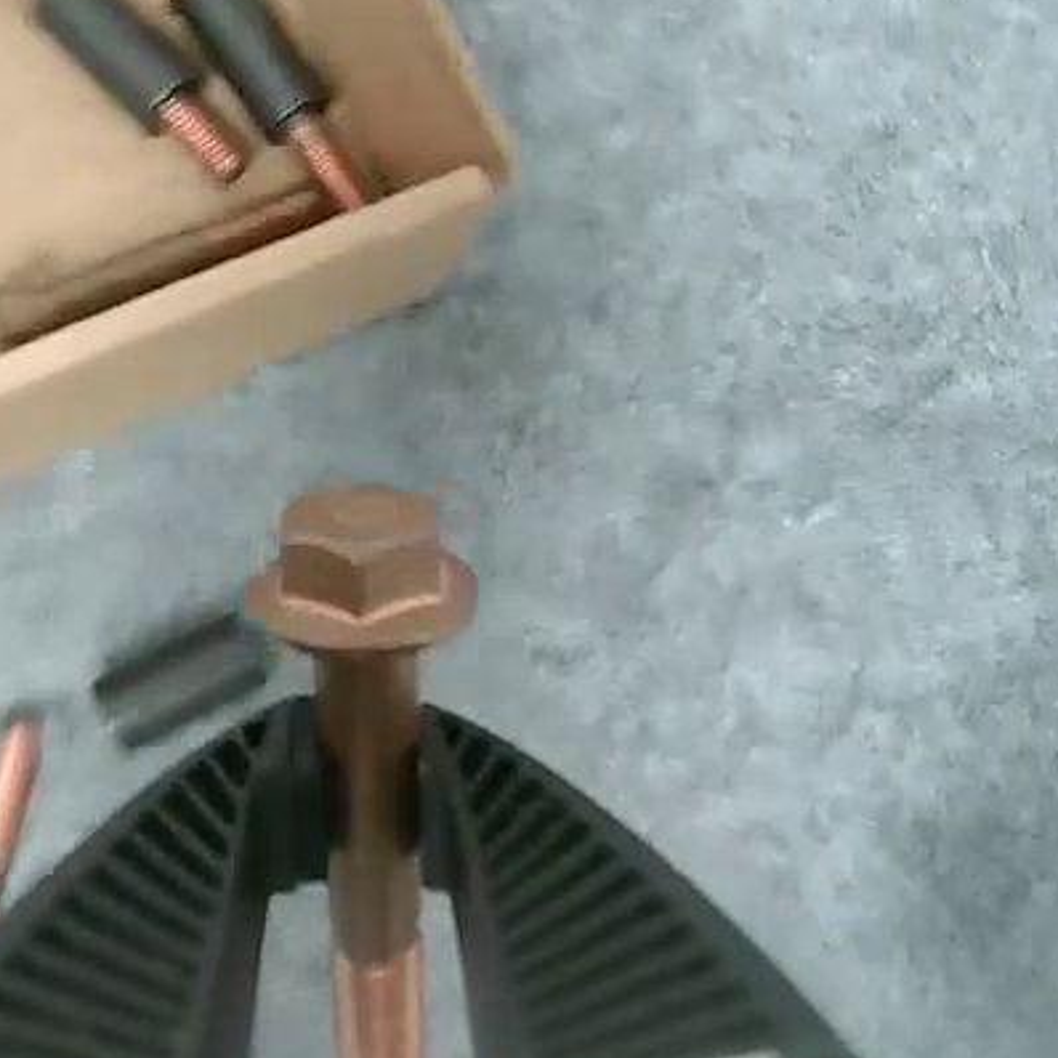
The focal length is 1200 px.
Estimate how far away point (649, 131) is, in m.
0.23
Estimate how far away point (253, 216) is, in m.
0.22
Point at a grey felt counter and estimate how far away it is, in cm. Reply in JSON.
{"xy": [862, 431], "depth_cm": 24.6}
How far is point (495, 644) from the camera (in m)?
0.24
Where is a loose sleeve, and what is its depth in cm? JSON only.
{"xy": [184, 676], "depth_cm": 23.0}
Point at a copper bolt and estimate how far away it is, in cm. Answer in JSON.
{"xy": [360, 697], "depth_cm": 12.0}
